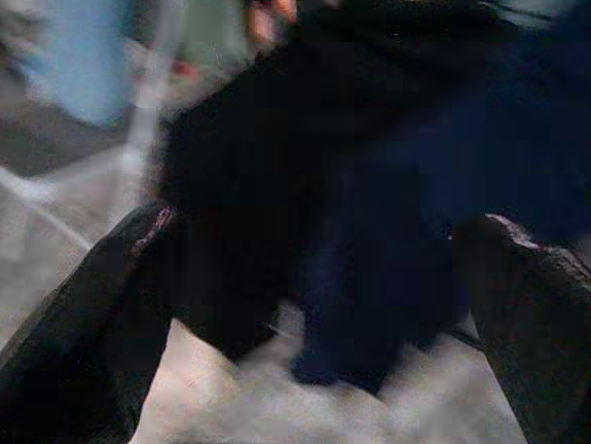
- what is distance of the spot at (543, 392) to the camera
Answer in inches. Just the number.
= 2.9
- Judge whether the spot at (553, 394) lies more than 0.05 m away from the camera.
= Yes.
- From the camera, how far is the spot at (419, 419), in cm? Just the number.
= 85.3
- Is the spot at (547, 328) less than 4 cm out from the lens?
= No.
